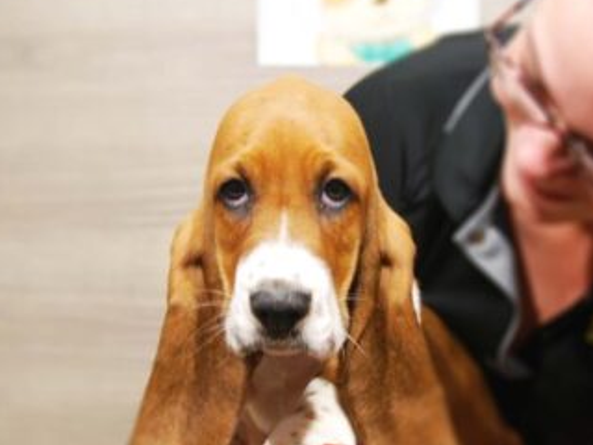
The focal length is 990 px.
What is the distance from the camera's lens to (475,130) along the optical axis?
786 mm

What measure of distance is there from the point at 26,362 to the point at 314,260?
0.43m

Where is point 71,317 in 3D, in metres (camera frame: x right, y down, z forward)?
(-0.17, 0.07, 0.75)

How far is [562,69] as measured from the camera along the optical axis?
83 cm

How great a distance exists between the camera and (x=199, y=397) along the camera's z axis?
20.0 inches

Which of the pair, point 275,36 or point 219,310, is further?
point 275,36

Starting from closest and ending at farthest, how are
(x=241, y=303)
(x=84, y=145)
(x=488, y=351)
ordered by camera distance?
(x=241, y=303) → (x=84, y=145) → (x=488, y=351)

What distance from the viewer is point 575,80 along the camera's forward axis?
0.82 m

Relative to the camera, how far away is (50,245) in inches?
29.1

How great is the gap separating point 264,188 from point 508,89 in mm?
408

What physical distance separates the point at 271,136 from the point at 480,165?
35 centimetres

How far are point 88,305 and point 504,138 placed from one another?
359 mm

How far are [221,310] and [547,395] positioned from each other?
0.77 m

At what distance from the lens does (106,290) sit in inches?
26.3

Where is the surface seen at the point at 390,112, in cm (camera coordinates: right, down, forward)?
(6, -6, 58)

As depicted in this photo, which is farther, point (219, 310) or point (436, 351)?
point (436, 351)

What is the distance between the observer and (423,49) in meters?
0.68

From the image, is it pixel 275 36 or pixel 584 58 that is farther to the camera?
pixel 584 58

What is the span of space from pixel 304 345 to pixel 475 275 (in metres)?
0.33

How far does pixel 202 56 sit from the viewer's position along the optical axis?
66 cm

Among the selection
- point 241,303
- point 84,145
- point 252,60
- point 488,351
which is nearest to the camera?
point 241,303

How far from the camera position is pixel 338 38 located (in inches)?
24.1

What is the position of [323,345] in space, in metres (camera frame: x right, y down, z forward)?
(0.01, 0.06, 0.46)
